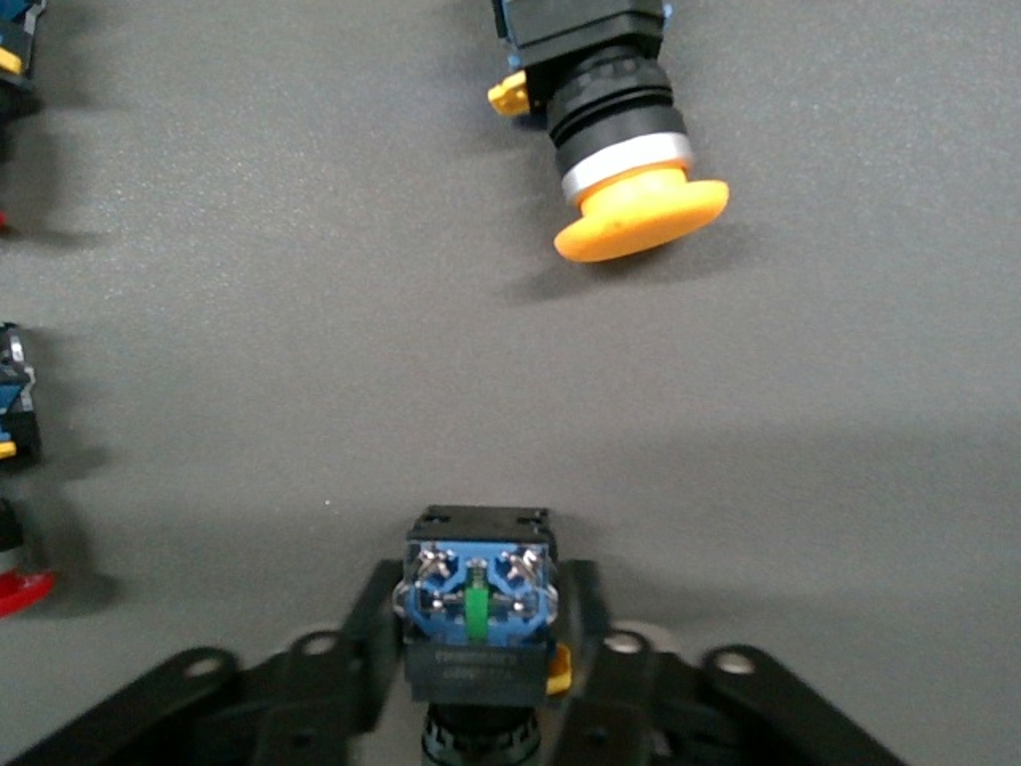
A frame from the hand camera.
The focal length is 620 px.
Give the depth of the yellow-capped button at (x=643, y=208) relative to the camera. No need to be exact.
Along the camera's viewing axis, the yellow-capped button at (x=643, y=208) is 0.13 metres out.
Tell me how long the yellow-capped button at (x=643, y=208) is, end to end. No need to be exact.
The physical length of the yellow-capped button at (x=643, y=208) comes to roughly 0.04 metres.
